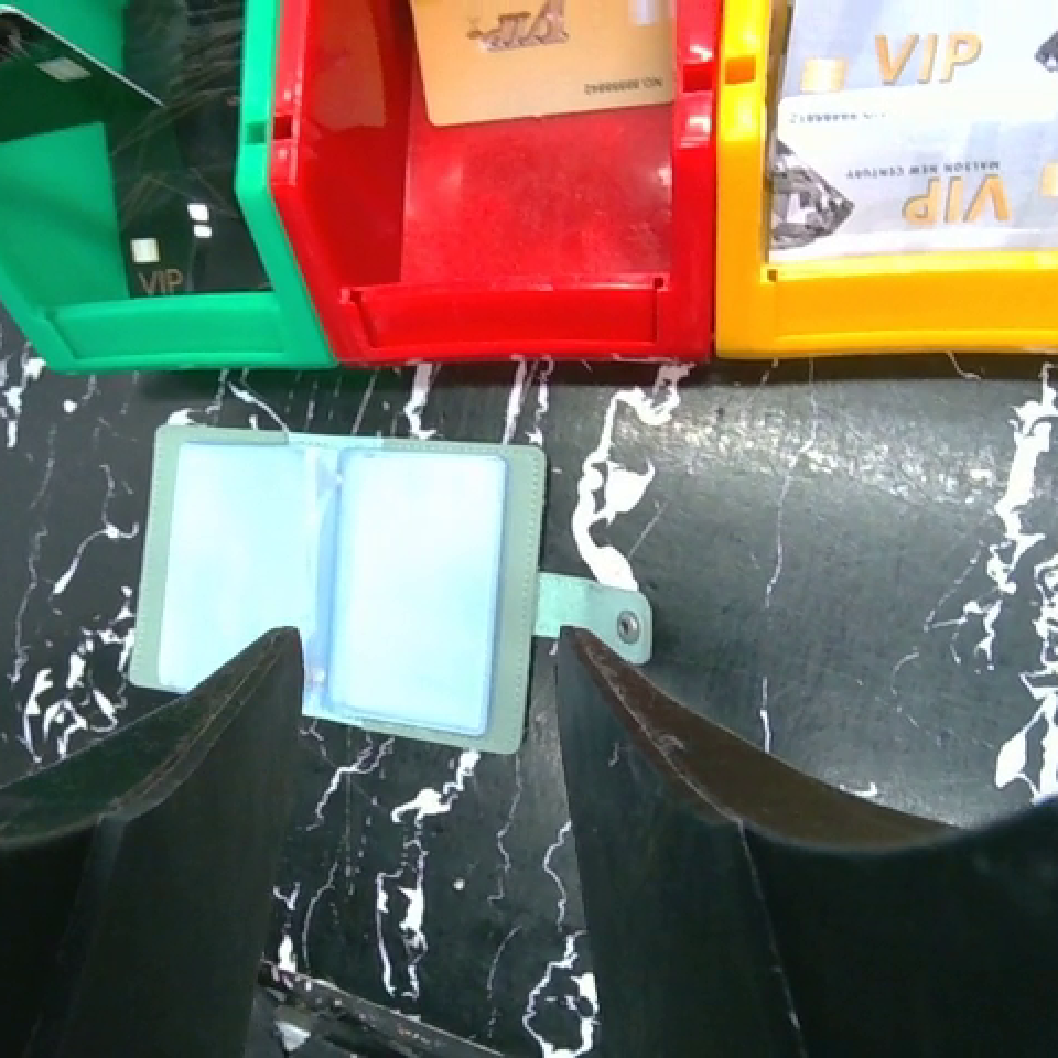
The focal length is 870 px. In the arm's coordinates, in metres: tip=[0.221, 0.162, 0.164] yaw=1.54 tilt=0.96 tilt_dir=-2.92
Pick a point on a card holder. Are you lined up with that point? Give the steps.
Card holder: pixel (336, 578)
Where the gripper would land if lowered vertically: (580, 619)
Offset right in the picture ≈ -0.086 m
Offset up in the picture ≈ 0.014 m
Picture right, in the arm's axes = (cos(yaw), sin(yaw)) = (cos(1.54), sin(1.54)) = (0.031, 1.000)
Picture up, in the arm's axes = (-sin(yaw), cos(yaw)) = (-1.000, 0.031)
Move = offset right * picture right + offset up * picture up = -0.086 * (0.031, 1.000) + 0.014 * (-1.000, 0.031) = (-0.017, -0.086) m
Target = tip + move = (0.221, 0.162) + (-0.017, -0.086) = (0.204, 0.076) m
Distance to move = sqrt((-0.017)^2 + (-0.086)^2) = 0.088 m
Lined up (within 0.02 m)? 0.088 >= 0.02, so no
